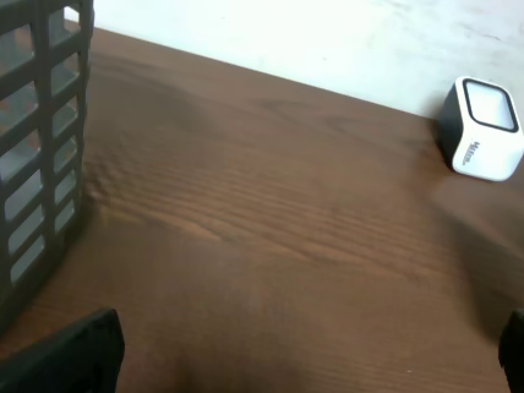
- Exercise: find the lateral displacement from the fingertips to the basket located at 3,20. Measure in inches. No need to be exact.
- Roughly 4 inches left.
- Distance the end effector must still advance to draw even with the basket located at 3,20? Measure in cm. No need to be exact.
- About 7 centimeters, forward only.
